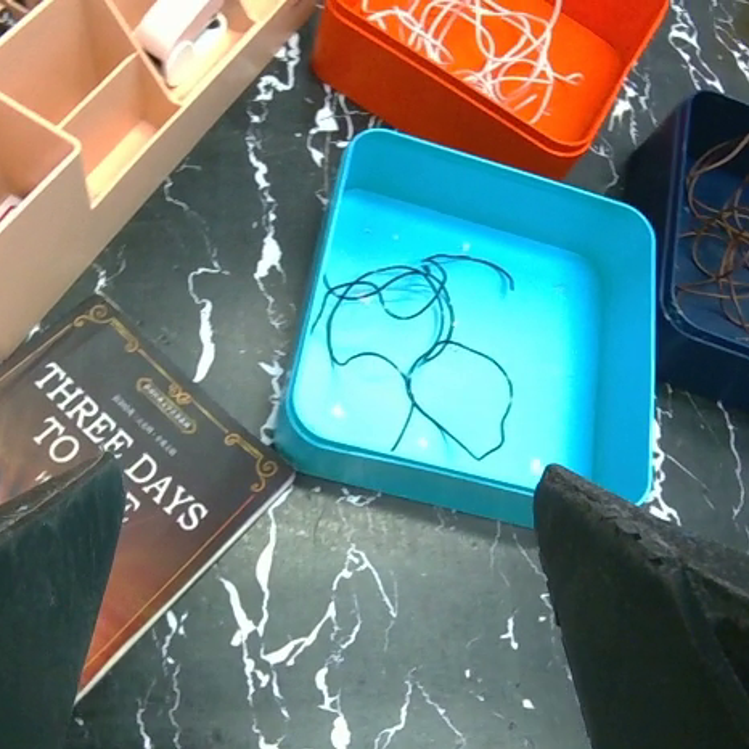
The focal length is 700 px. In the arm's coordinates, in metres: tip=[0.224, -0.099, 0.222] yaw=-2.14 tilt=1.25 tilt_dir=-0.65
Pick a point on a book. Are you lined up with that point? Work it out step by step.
Book: at (18, 466)
Going straight down, the gripper lands at: (236, 578)
Offset right in the image: about -0.107 m
Offset up in the image: about 0.048 m
Image right, in the arm's axes = (cos(yaw), sin(yaw)) = (cos(-2.14), sin(-2.14)) = (-0.539, -0.842)
Image up, in the arm's axes = (-sin(yaw), cos(yaw)) = (0.842, -0.539)
Move = offset right * image right + offset up * image up = -0.107 * (-0.539, -0.842) + 0.048 * (0.842, -0.539) = (0.098, 0.064) m
Goal = tip + move = (0.224, -0.099) + (0.098, 0.064) = (0.322, -0.035) m
Distance to move = sqrt(0.098^2 + 0.064^2) = 0.117 m
Lined up (within 0.02 m)? 0.117 >= 0.02, so no
